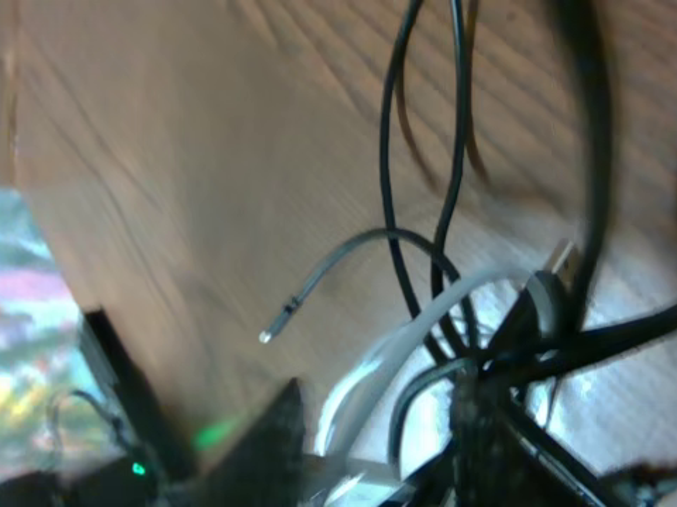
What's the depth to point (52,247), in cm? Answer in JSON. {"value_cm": 66.4}
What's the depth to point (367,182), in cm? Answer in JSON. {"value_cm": 24.1}
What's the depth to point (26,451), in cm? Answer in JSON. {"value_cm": 125.4}
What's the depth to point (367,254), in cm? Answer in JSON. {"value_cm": 24.9}
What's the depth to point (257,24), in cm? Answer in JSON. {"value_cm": 28.4}
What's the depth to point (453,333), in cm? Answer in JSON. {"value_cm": 20.3}
